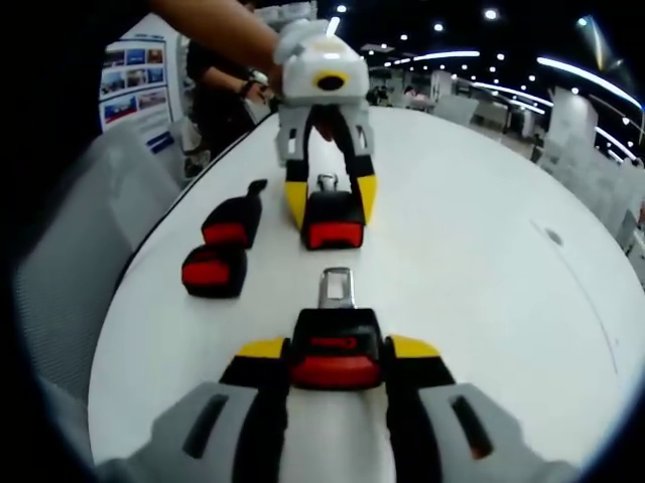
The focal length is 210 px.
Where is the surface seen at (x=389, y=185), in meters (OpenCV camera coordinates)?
(0.085, -0.086, 0.286)

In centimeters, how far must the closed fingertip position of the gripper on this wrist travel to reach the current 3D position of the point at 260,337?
5.1

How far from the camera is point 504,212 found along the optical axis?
0.793 ft

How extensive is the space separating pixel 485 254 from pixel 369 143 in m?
0.168

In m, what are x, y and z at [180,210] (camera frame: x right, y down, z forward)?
(-0.228, -0.054, 0.265)

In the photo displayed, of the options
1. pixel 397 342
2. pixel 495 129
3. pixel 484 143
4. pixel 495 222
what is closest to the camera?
pixel 397 342

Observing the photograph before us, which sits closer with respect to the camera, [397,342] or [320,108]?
[397,342]

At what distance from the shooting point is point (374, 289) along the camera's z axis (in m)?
0.158

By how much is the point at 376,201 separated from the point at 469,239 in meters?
0.120

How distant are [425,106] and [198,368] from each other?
5.874 meters

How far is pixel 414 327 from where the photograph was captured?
132mm

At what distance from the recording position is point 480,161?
413mm

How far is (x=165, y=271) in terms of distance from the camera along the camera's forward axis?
0.174 meters

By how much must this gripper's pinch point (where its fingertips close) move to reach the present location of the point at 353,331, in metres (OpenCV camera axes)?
(0.008, -0.016, -0.019)

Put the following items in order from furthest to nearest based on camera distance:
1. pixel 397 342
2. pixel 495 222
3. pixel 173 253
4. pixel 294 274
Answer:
pixel 495 222, pixel 173 253, pixel 294 274, pixel 397 342

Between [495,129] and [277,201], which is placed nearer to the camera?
[277,201]

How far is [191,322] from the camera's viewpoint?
0.441ft

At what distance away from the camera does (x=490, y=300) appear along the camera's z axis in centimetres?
14.0

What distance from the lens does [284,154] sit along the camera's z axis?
0.608 feet

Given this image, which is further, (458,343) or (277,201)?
(277,201)

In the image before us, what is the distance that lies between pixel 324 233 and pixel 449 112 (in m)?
1.547

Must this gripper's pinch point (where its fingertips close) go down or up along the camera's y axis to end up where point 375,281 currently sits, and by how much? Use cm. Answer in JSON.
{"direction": "up", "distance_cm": 3.4}

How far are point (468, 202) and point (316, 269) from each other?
0.240 meters

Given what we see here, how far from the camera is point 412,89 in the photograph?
4.201m

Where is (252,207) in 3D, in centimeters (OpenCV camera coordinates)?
(-7.9, -3.9, 20.4)

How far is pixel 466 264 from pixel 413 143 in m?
0.423

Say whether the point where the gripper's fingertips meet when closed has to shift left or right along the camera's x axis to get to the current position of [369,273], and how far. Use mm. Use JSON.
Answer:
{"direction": "right", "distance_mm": 28}
